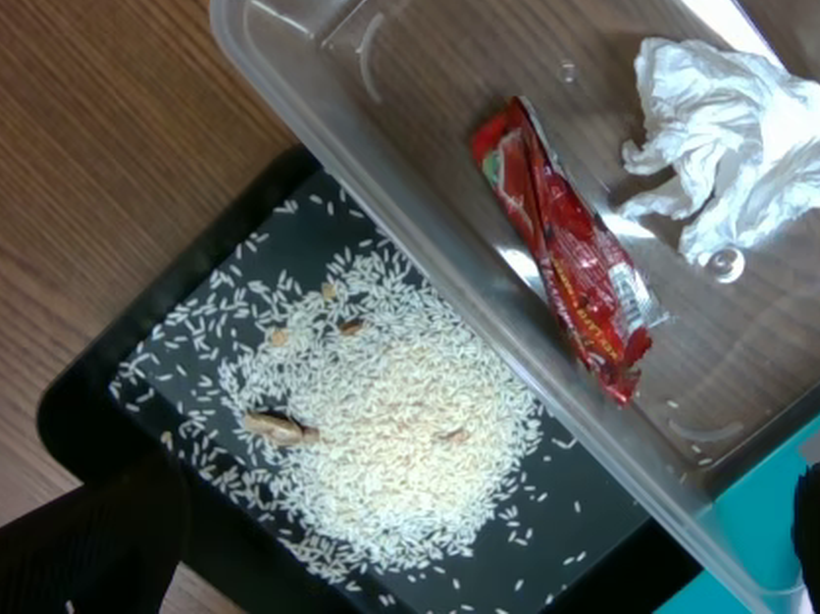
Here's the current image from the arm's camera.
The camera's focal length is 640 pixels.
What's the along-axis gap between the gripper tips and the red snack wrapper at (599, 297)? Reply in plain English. The axial distance from the jaws to the red snack wrapper at (599, 297) is 17.7 centimeters.
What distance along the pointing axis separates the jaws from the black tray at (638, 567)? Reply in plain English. The gripper's remaining advance to be level with the black tray at (638, 567) is 15.7 centimeters.
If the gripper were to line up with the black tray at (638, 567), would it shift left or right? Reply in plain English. With the gripper as reference, the black tray at (638, 567) sits to the right.
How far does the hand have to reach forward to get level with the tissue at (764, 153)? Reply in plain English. The axial distance from the jaws to the tissue at (764, 153) is 17.0 centimeters.
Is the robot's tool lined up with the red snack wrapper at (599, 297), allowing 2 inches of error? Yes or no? no
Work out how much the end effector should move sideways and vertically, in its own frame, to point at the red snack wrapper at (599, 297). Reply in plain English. In the gripper's frame, pointing the fingers straight at the red snack wrapper at (599, 297) calls for a shift of 4.6 centimeters to the right and 6.6 centimeters down.
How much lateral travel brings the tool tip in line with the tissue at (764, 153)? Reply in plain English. The left/right gap between the gripper fingers and the tissue at (764, 153) measures 10.4 centimeters to the right.
